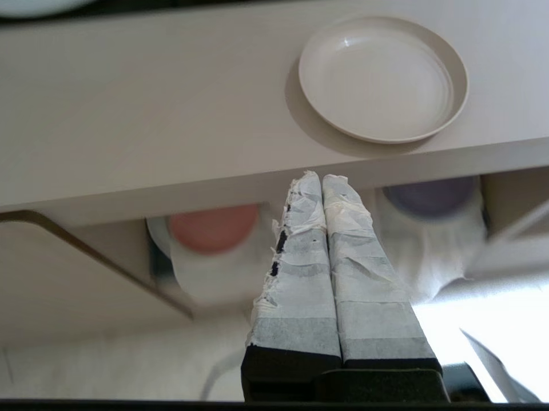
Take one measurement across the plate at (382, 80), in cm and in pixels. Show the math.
Real size ≈ 20.2 cm
Endpoints: (299, 80), (467, 80)
Size in pixels = 467 - 299 = 168 px
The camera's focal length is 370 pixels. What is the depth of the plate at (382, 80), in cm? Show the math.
Depth = focal length · real size / size in pixels = 370 · 20.2 / 168 = 44.5 cm
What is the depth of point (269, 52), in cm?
48.7
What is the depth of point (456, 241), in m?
0.871
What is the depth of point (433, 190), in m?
0.861
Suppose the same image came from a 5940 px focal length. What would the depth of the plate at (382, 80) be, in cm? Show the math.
Depth = focal length · real size / size in pixels = 5940 · 20.2 / 168 = 714.2 cm
